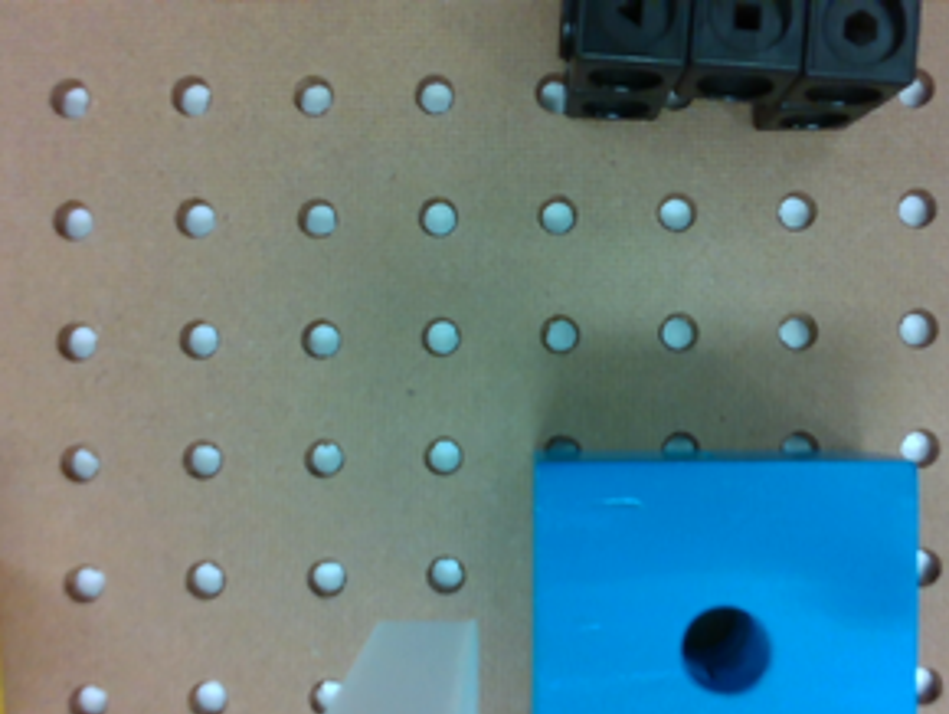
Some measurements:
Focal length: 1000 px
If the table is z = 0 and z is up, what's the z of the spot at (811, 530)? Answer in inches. Its height is 1.2 inches.
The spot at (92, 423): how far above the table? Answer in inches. Its height is 0.0 inches.
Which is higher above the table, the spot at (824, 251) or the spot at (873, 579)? The spot at (873, 579) is higher.
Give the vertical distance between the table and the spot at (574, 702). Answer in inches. Its height is 1.2 inches.
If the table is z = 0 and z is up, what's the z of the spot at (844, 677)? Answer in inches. Its height is 1.2 inches.
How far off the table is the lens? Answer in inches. It's 8.4 inches up.
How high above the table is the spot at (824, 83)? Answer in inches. Its height is 1.4 inches.
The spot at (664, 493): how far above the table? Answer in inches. Its height is 1.2 inches.
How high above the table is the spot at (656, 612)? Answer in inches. Its height is 1.2 inches.
